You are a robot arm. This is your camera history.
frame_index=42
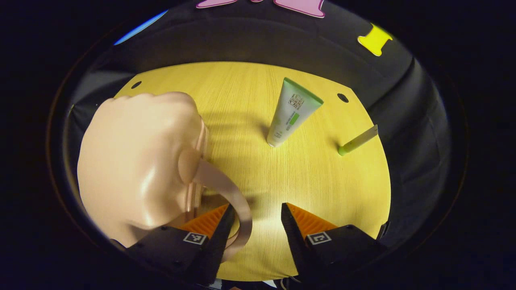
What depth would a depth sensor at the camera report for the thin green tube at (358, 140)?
around 205 millimeters
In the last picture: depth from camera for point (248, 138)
around 245 millimeters
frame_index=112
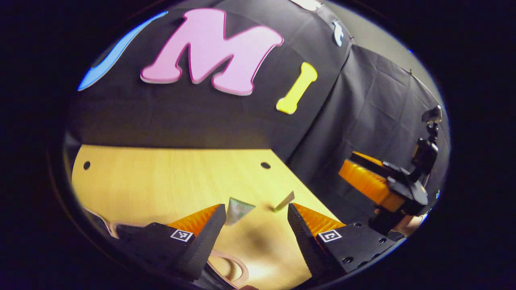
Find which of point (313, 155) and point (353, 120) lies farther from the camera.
point (313, 155)
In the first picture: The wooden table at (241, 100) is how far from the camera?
around 287 millimeters
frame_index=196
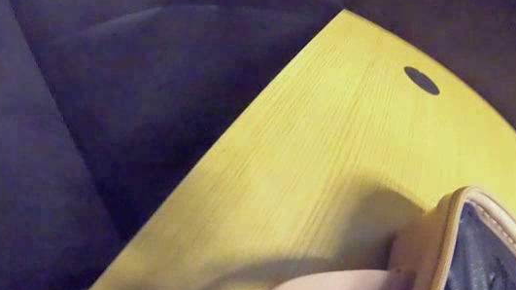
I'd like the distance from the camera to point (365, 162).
around 221 millimeters
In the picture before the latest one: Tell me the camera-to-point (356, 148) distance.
around 577 millimeters
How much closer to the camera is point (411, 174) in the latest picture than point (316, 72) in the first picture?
169 millimeters
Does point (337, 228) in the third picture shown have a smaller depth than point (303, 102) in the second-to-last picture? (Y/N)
Y
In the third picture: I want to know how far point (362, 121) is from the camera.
around 249 millimeters
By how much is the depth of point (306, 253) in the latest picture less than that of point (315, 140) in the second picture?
431 millimeters
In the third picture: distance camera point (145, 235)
around 151 millimeters
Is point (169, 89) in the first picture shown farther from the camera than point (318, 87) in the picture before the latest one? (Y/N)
N
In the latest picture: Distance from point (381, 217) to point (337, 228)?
around 37 millimeters
